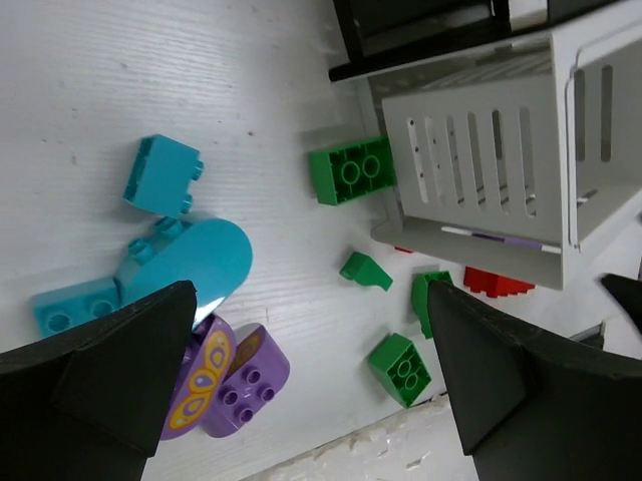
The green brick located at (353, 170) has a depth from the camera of 9.2 inches.
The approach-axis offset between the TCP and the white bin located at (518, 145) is 2.4 inches.
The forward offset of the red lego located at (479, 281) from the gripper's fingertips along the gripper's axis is 4.2 inches.
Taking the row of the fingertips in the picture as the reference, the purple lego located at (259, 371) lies below it.
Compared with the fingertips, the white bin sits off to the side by 3.6 inches to the right.
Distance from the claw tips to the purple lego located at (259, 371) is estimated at 3.6 inches.
